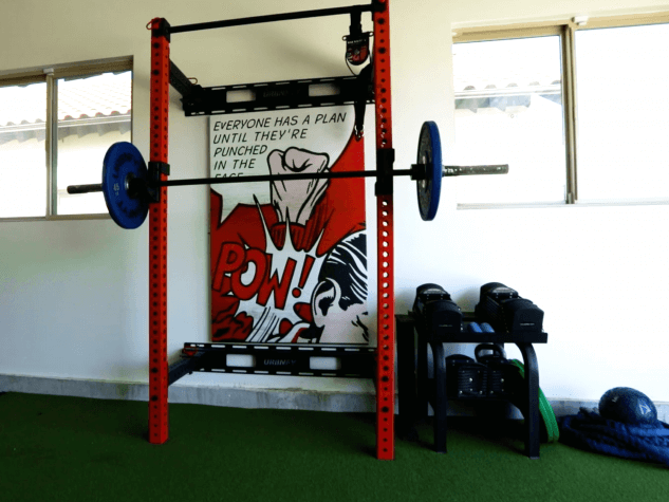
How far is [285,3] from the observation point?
1924 millimetres

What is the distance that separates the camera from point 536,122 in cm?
189

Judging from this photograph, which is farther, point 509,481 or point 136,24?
point 136,24

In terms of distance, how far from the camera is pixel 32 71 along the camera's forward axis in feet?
7.24

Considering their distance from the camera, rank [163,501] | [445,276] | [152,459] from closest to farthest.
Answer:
[163,501] → [152,459] → [445,276]

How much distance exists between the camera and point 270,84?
1888 mm

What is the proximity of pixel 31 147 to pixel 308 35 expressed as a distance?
80.0 inches

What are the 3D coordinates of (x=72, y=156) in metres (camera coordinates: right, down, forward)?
(-1.75, -0.63, 2.18)

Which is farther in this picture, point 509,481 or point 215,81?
point 215,81

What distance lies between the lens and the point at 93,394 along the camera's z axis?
201cm

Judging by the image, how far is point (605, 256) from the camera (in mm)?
1771

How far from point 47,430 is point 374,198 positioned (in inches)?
80.8

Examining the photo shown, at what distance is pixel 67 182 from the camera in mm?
2182

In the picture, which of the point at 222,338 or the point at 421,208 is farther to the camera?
the point at 222,338

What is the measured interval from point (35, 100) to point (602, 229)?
361 centimetres

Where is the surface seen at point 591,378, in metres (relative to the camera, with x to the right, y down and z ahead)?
(1.33, 0.66, 1.77)

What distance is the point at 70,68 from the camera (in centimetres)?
217

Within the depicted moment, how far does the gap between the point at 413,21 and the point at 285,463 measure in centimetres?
228

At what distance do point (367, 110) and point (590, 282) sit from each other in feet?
4.96

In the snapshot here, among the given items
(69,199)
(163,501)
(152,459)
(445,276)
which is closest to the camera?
(163,501)

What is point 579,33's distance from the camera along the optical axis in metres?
1.88

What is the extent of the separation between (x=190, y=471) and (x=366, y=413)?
900mm

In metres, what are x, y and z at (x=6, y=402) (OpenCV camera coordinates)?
(-1.97, 0.91, 1.96)
